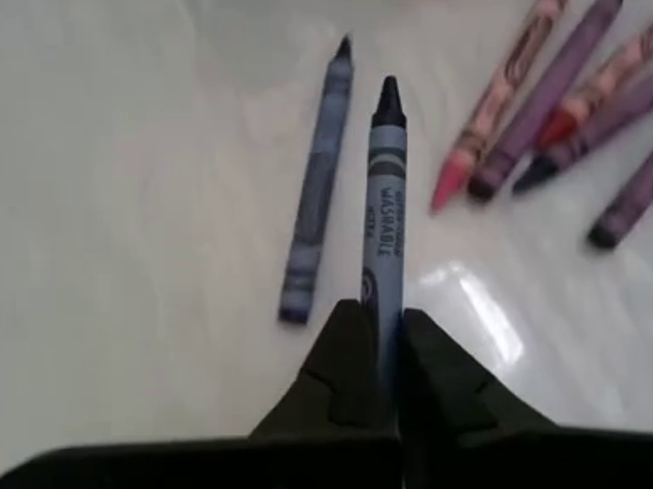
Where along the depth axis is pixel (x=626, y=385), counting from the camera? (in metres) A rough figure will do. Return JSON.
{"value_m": 0.15}
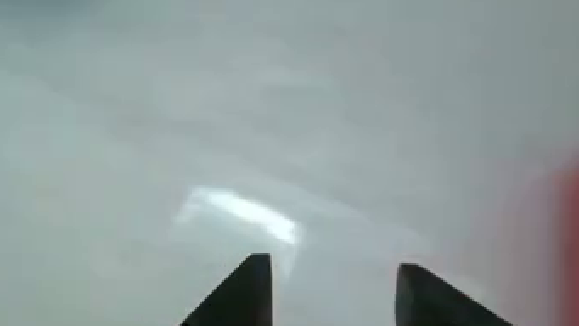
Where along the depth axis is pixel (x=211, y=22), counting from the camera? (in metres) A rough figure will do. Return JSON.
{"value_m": 0.30}
